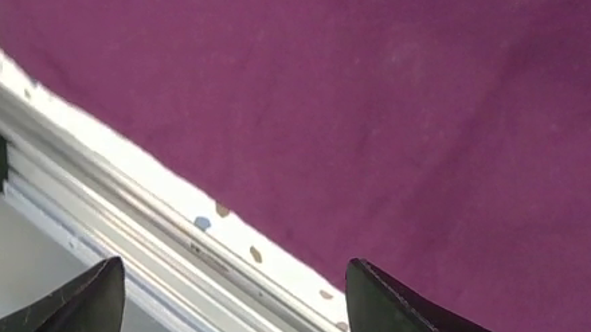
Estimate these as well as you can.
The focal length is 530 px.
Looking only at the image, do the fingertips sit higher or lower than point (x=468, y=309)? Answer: higher
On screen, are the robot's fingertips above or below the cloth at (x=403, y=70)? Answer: below
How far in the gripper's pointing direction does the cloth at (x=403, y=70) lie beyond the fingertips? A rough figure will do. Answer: about 11cm
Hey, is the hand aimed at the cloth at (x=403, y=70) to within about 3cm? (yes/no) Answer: no
